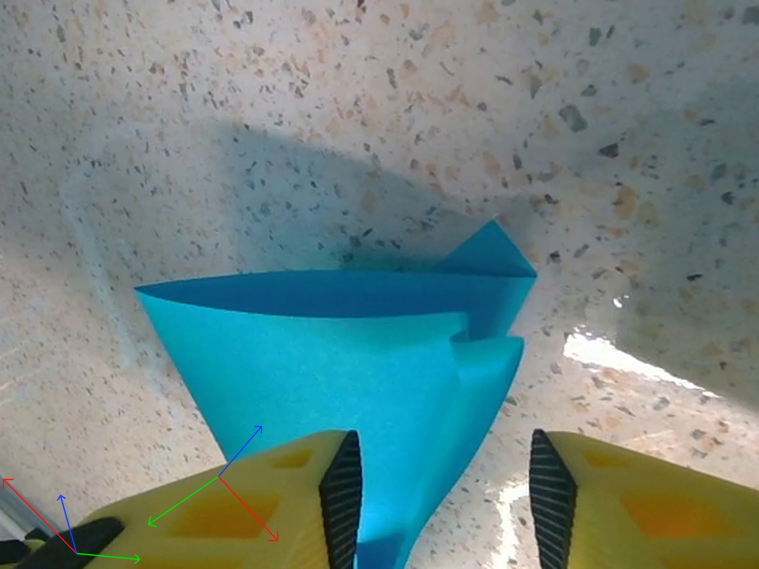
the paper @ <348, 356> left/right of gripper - left
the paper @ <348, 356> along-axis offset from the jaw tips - 22 millimetres
